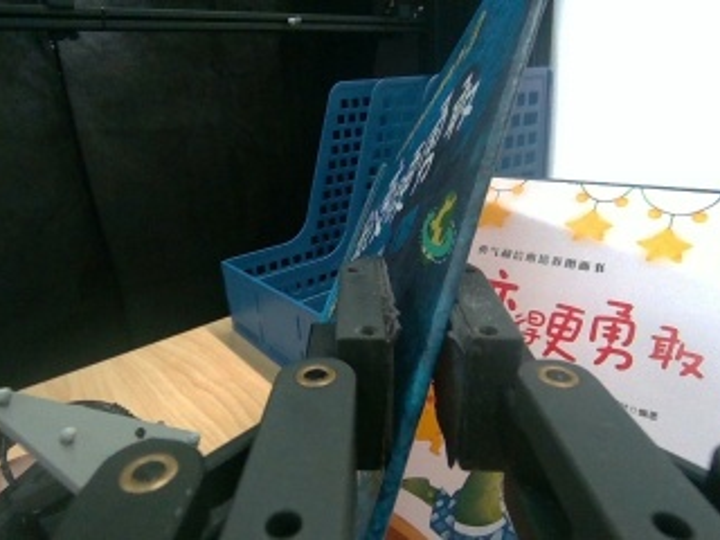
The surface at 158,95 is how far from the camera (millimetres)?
1154
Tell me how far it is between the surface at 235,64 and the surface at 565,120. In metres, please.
1.083
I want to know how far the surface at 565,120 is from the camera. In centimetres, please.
163.2
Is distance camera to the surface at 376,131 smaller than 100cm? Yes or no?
yes
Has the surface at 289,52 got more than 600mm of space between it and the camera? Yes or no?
yes
